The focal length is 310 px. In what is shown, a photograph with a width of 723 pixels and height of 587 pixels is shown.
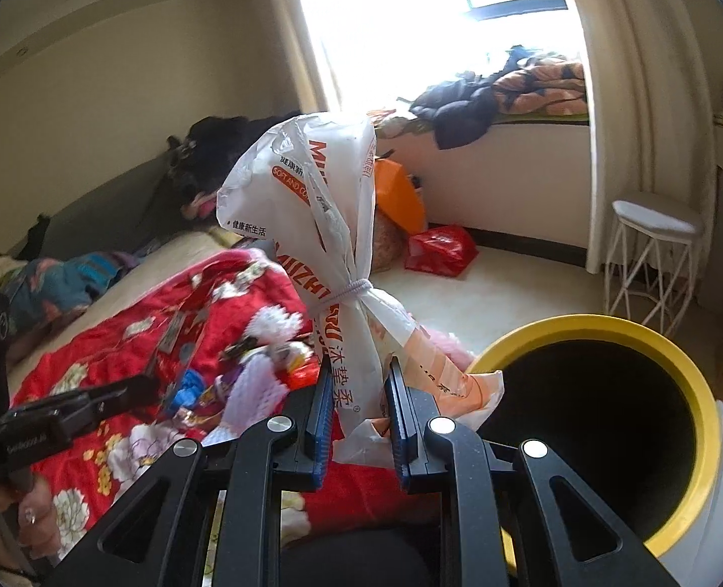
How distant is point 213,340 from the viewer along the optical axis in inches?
17.08

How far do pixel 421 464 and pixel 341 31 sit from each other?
2.219 meters

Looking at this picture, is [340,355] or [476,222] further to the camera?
[476,222]

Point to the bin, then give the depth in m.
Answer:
(614,332), 0.241 m

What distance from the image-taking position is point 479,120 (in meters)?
1.114

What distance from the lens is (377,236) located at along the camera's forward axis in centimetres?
152.3

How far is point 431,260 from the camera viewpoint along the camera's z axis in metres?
1.467

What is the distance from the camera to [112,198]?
62.13 inches

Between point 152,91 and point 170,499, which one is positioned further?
point 152,91

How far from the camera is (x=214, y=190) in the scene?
155.0 centimetres

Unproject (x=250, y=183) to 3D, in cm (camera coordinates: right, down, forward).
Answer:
(-4.5, -4.4, 11.3)

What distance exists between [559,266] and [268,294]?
1.275 m

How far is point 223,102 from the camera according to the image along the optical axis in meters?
2.028

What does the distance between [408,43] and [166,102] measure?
1.865m

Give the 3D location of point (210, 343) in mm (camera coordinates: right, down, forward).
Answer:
(-230, 76, 428)

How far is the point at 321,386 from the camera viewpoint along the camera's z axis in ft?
0.316

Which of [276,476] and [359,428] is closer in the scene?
[276,476]

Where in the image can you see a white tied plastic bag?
[312, 211]

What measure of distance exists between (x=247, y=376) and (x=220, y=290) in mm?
388
